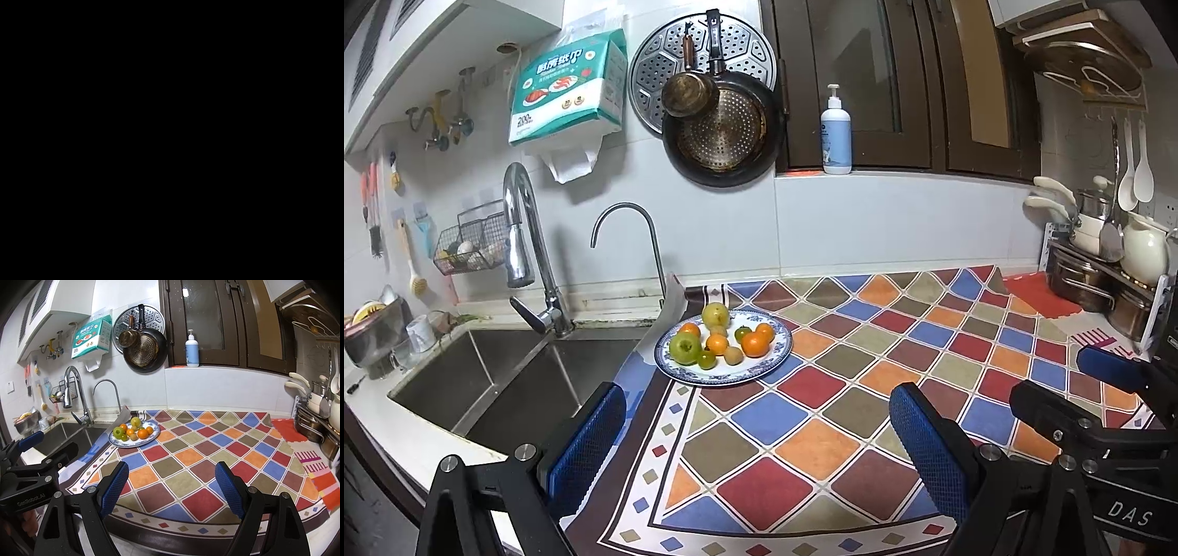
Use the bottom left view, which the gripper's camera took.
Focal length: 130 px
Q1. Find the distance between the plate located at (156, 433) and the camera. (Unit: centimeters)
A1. 50.5

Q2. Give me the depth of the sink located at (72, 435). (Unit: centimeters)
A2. 60.9

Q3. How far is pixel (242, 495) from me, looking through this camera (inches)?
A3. 2.6

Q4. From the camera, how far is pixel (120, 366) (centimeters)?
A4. 60.5

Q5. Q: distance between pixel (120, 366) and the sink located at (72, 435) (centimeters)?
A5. 48.4

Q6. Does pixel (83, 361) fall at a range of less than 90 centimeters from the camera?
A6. Yes

